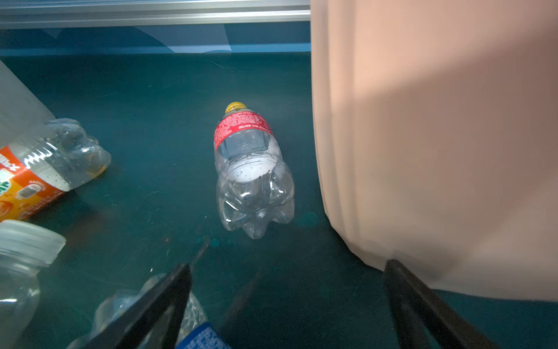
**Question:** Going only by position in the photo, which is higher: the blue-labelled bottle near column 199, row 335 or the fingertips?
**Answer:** The fingertips are higher in the photo.

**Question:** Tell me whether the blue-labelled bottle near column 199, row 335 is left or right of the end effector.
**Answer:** Looks like left.

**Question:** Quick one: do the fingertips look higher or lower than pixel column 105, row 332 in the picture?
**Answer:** In the picture, the fingertips appear higher than pixel column 105, row 332.

